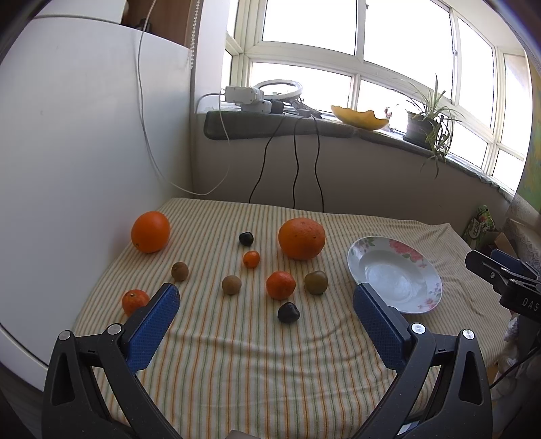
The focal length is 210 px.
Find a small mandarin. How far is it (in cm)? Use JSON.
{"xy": [135, 301], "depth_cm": 19.8}
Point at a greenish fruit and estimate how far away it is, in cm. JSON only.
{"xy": [315, 282], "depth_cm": 26.5}
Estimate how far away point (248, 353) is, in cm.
19.2
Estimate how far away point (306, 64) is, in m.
0.957
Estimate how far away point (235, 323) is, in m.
0.226
